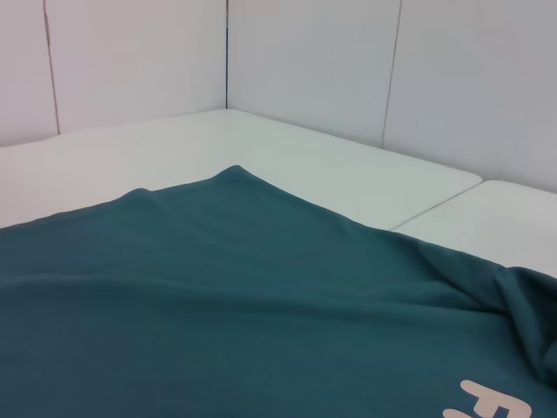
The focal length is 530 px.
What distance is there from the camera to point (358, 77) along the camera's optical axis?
37.04 inches

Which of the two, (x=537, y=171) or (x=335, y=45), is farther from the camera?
(x=335, y=45)

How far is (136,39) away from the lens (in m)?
0.96

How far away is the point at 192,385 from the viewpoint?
362 mm

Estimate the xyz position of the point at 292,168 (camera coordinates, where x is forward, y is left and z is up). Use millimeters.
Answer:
(814, -30, 68)

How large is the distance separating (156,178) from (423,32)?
47.6cm

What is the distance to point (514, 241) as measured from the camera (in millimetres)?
607

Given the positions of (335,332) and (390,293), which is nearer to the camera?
(335,332)

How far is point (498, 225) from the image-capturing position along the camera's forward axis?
0.65 meters

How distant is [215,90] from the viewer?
1.13 meters

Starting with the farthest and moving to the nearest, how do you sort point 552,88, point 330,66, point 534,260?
point 330,66 → point 552,88 → point 534,260

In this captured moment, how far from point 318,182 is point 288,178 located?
0.141ft

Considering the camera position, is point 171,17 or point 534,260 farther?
point 171,17

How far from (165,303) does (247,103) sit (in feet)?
2.47

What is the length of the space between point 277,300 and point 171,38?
72.2 cm

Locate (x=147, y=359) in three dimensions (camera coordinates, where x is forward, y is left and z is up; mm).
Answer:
(384, 91, -106)

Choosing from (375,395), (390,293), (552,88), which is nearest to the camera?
(375,395)

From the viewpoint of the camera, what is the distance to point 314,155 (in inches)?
34.76

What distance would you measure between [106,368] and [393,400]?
0.20 metres

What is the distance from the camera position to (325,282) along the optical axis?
0.49 meters

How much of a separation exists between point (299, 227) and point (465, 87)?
0.40 meters

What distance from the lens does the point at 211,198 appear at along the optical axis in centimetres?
67.2

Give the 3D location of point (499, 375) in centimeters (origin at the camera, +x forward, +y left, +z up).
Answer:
(38.6, -16.3, -11.8)
